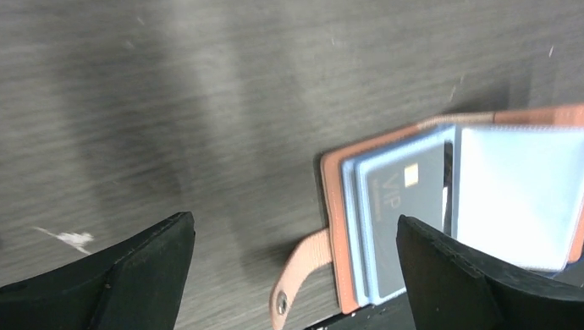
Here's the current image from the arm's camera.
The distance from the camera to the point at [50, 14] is 0.12 m.
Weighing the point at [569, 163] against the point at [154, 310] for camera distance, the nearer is the point at [154, 310].
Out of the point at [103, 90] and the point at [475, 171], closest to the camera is the point at [103, 90].
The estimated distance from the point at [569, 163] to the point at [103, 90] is 0.21 m.
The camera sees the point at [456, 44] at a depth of 0.19 m.
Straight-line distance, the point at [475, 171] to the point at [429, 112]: 0.04 m.
